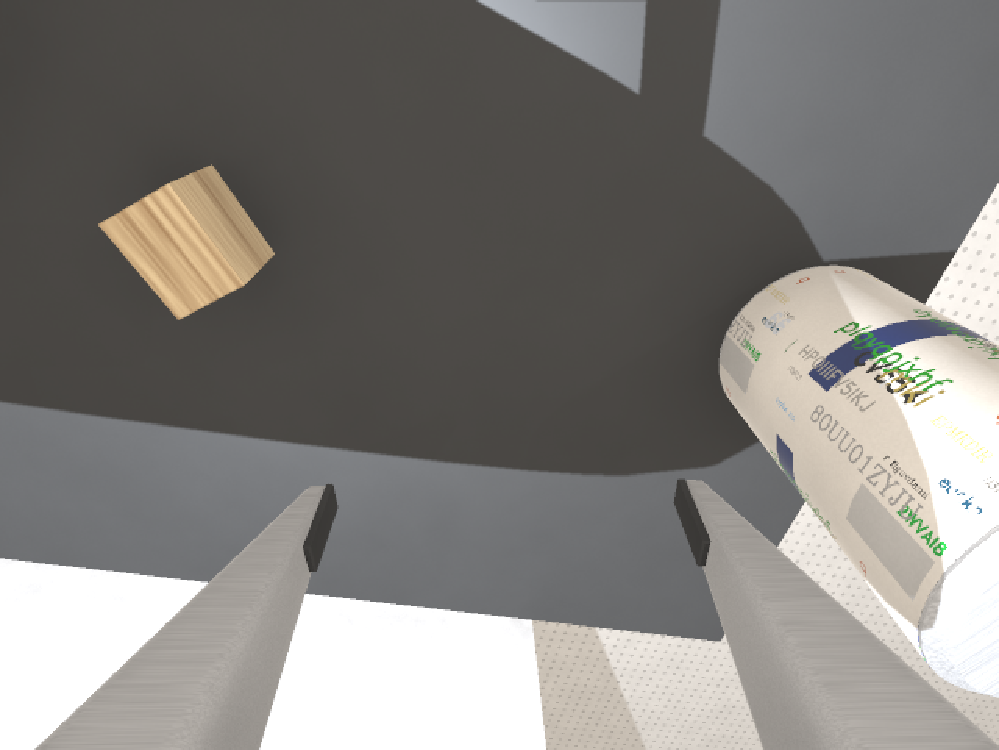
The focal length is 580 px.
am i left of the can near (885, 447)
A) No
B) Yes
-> B
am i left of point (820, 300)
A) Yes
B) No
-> A
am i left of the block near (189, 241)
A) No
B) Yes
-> A
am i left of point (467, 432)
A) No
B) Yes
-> A
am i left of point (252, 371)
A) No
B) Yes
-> A
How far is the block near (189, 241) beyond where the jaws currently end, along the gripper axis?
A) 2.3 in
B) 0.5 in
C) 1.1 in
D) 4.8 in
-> A
